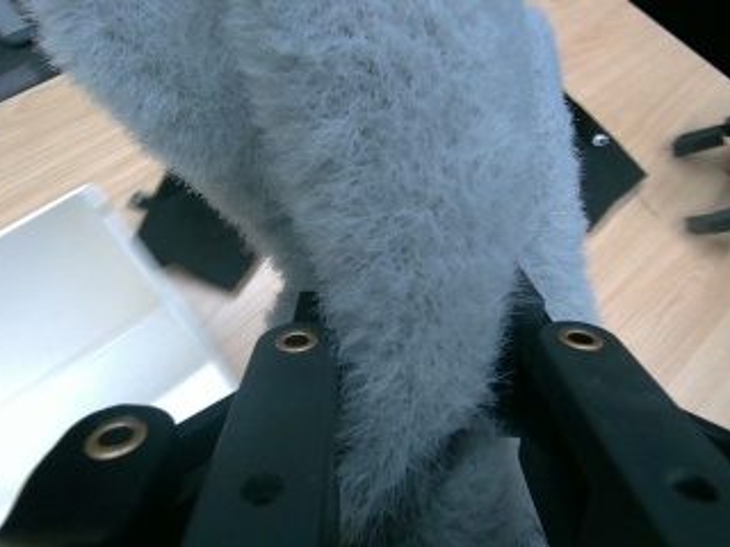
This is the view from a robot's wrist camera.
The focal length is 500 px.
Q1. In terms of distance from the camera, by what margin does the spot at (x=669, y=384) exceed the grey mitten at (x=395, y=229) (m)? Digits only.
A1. 0.293

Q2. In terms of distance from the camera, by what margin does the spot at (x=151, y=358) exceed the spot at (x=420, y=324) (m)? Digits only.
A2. 0.252

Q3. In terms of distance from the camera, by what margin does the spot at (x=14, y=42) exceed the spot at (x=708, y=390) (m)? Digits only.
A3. 0.908

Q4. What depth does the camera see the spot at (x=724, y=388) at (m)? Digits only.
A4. 0.376

